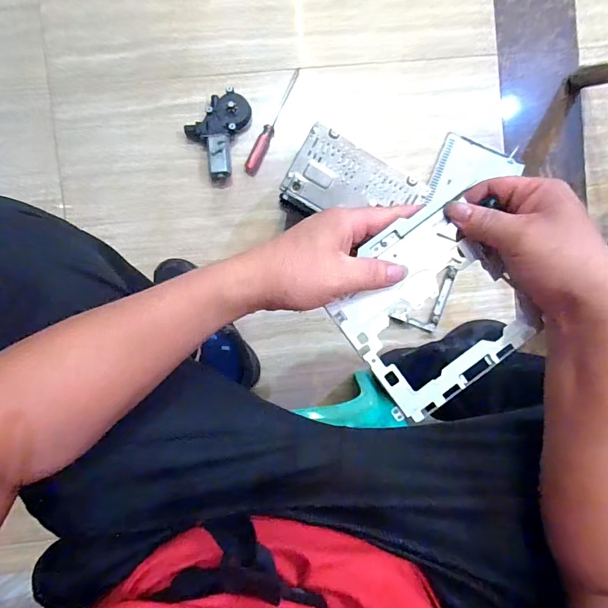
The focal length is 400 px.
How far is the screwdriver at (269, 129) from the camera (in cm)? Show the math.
Opposite edges: (298, 68), (247, 175)
True size across the line of sight ≈ 21.2 cm
Apparent size = √((298 − 247)² + (175 − 68)²) = 119 px
Distance = focal length × true size / apparent size = 400 × 21.2 / 119 = 71.3 cm
